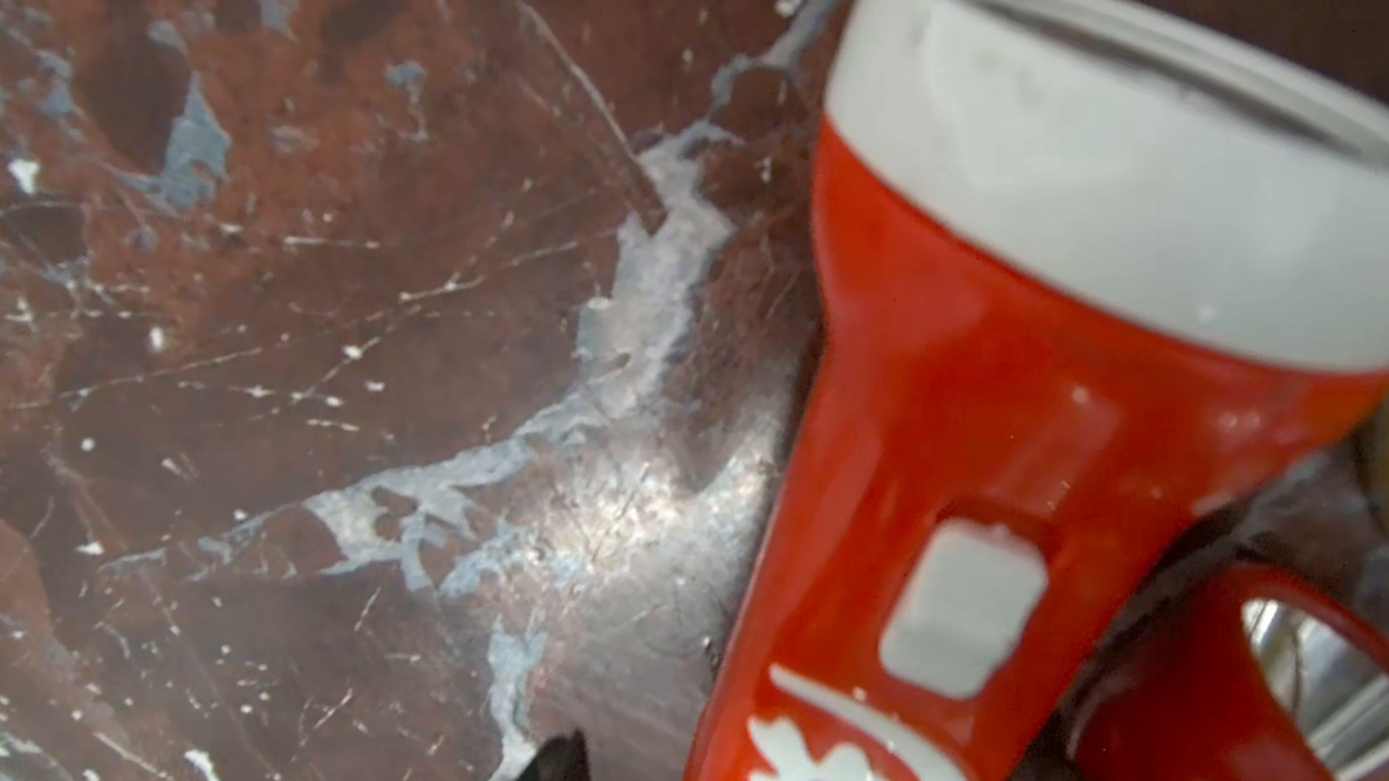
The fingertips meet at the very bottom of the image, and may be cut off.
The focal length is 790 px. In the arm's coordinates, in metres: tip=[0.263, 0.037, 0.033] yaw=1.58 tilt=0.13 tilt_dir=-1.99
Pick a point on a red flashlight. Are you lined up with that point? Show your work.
Red flashlight: pixel (972, 406)
Spot straight below the gripper: (797, 773)
Gap right in the picture: about 0.015 m
Gap up in the picture: about 0.056 m
Picture right, in the arm's axes = (cos(yaw), sin(yaw)) = (cos(1.58), sin(1.58)) = (-0.009, 1.000)
Picture up, in the arm's axes = (-sin(yaw), cos(yaw)) = (-1.000, -0.009)
Move = gap right * picture right + gap up * picture up = 0.015 * (-0.009, 1.000) + 0.056 * (-1.000, -0.009) = (-0.056, 0.014) m
New position = tip + move = (0.263, 0.037) + (-0.056, 0.014) = (0.207, 0.051) m
Distance to move = sqrt((-0.056)^2 + 0.014^2) = 0.058 m
Lined up (within 0.02 m)? 0.058 >= 0.02, so no
